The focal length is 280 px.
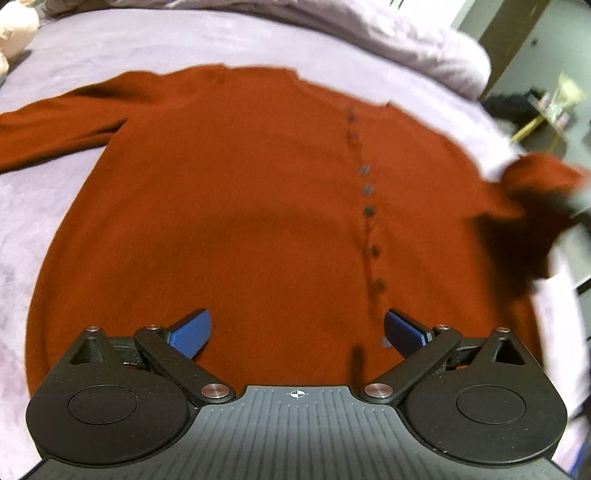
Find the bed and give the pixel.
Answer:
(55, 81)

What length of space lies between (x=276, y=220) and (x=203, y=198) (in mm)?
56

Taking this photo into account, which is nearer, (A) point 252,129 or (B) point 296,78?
(A) point 252,129

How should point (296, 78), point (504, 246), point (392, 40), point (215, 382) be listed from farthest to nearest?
point (392, 40)
point (296, 78)
point (504, 246)
point (215, 382)

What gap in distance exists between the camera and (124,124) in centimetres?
20.5

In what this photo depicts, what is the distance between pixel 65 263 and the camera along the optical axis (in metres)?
0.133

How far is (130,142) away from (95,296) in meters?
0.139

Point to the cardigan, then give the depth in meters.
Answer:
(240, 207), 0.196 meters

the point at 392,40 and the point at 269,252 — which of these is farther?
the point at 392,40

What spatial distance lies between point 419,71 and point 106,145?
84.4 cm

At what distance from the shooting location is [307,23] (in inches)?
23.55

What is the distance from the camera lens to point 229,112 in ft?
0.868

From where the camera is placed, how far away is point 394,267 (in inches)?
8.28

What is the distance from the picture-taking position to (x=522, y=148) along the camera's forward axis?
61.17 inches

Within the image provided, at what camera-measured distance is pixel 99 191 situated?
0.547ft

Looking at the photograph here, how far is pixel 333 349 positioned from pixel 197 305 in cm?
8.5

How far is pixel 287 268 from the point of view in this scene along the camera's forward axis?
18.2 centimetres

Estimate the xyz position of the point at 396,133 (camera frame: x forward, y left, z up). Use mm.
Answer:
(347, -140, 156)

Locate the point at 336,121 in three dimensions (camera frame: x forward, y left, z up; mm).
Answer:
(314, -49, 152)
